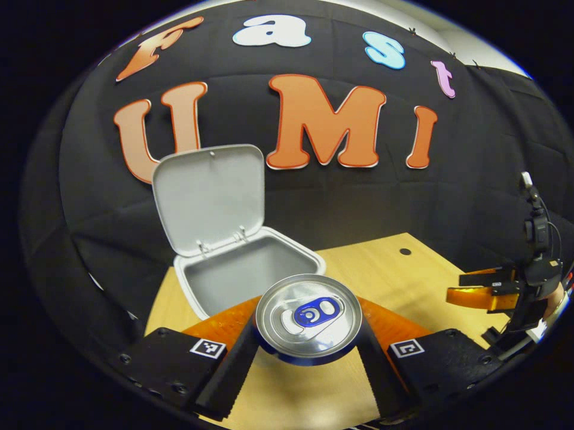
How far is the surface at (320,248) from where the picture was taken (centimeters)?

Looks like 78.4 cm.

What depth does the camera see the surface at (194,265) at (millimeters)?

I'd estimate 334 mm.

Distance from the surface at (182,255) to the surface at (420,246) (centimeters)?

Best guess: 96.0 cm.

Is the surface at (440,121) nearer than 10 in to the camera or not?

No

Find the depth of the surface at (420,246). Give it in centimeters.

Close to 75.9 cm.

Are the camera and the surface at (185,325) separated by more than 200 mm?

Yes

